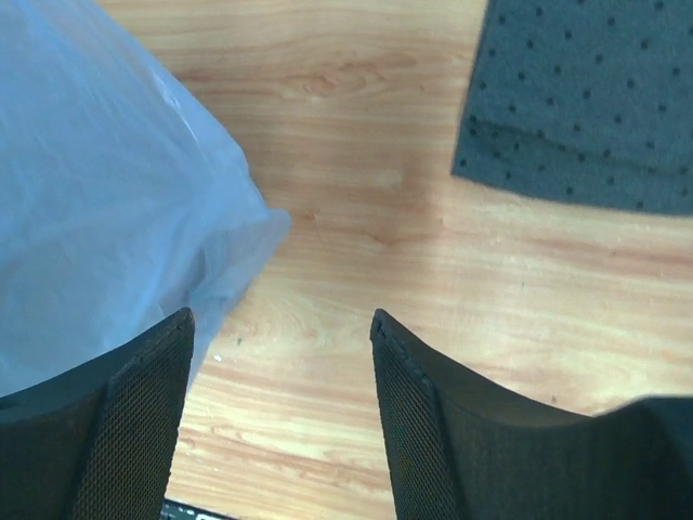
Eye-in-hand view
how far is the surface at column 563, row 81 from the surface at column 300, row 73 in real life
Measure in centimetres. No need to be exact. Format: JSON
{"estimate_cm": 18}
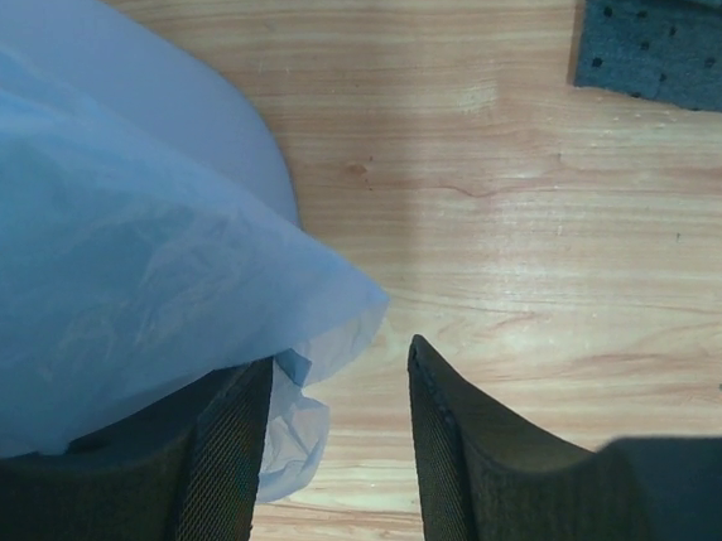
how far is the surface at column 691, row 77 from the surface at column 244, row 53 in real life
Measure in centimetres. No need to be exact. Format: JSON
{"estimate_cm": 21}
